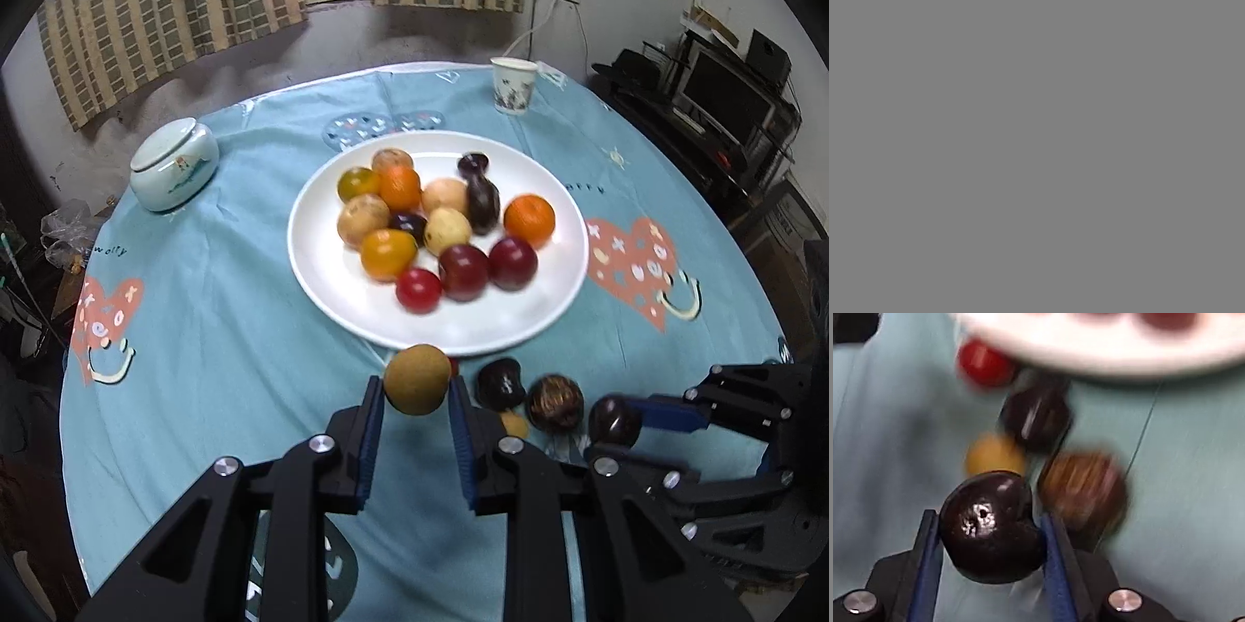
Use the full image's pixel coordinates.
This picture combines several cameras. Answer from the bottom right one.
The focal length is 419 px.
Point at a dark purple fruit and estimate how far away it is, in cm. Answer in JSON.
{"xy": [991, 527], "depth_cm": 10.8}
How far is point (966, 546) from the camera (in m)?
0.11
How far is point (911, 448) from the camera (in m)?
0.22
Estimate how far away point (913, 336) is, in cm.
26.1
